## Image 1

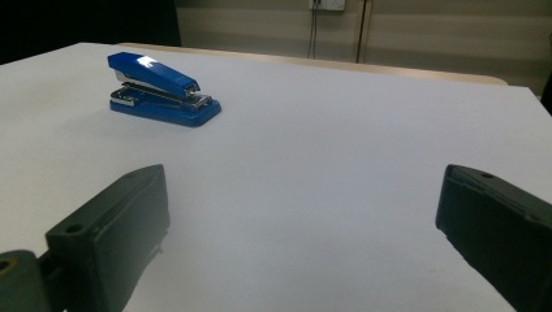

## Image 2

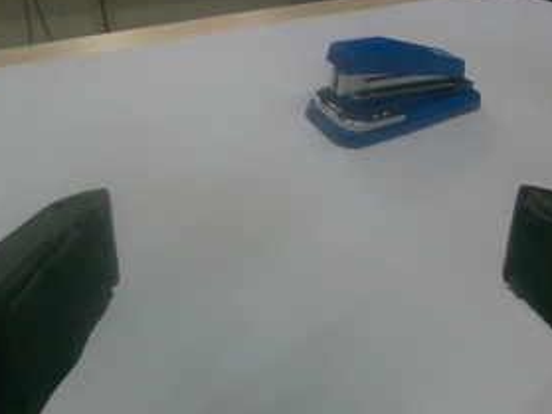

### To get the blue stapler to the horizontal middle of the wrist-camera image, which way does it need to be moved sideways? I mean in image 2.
Left.

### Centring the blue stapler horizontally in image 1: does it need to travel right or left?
Right.

